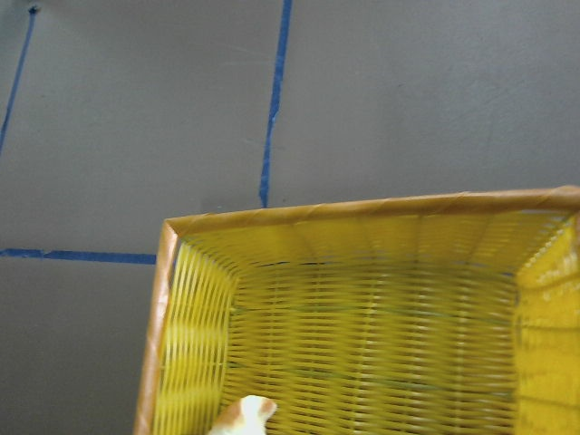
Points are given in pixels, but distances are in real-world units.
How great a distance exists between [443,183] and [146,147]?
0.306 m

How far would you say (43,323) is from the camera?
1.467 ft

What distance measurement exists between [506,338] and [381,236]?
105 mm

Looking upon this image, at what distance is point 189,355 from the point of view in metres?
0.322

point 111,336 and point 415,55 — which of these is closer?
point 415,55

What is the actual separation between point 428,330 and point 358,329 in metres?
0.050

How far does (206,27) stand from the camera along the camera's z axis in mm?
460

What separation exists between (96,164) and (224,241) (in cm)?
23.5

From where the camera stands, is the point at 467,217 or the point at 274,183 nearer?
the point at 467,217

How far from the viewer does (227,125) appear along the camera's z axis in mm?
416

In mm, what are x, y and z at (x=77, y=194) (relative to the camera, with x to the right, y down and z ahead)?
(-242, -25, 474)

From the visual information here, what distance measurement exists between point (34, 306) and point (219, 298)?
9.80 inches

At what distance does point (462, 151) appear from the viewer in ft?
1.060

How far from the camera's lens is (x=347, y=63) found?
381 mm

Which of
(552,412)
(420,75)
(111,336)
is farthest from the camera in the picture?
(111,336)

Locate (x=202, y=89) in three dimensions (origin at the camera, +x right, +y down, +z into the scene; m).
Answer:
(-0.093, -0.133, 0.440)

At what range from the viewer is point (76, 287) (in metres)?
0.442

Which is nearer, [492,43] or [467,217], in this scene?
[467,217]

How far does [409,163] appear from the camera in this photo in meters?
0.337

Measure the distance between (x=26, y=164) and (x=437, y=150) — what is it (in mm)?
484

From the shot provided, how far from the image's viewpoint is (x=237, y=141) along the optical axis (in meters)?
0.407

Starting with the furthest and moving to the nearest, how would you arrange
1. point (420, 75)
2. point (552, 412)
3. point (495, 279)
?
point (420, 75)
point (495, 279)
point (552, 412)

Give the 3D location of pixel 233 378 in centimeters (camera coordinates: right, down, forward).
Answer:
(-4.7, 13.3, 34.3)
